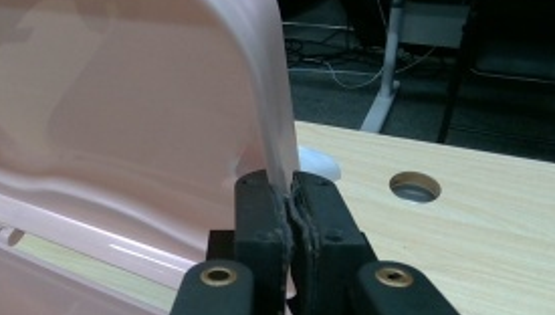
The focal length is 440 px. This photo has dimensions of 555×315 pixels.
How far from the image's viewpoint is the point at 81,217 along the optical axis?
0.712ft

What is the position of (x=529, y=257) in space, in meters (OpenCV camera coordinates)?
(0.208, 0.083, 0.376)

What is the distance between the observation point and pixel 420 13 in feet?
5.135

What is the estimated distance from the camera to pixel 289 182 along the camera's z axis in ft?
0.359

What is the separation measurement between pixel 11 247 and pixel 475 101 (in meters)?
1.829

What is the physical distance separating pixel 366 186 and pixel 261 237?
0.386 meters

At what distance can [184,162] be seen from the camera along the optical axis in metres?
0.170

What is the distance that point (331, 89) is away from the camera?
1896 millimetres

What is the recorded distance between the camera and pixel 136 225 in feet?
0.675

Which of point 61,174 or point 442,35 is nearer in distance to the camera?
point 61,174

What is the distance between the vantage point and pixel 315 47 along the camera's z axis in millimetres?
2231

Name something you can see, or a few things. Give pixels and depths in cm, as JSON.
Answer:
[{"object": "lid", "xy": [67, 108], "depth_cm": 17.7}]

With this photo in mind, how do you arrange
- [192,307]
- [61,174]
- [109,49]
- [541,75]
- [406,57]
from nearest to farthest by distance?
1. [192,307]
2. [109,49]
3. [61,174]
4. [541,75]
5. [406,57]

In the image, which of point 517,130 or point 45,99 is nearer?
point 45,99

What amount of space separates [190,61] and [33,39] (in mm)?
75

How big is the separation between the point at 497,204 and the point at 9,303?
1.354 ft

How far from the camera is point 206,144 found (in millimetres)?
157

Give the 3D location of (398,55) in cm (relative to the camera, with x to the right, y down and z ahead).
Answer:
(48.2, -40.8, 182.7)
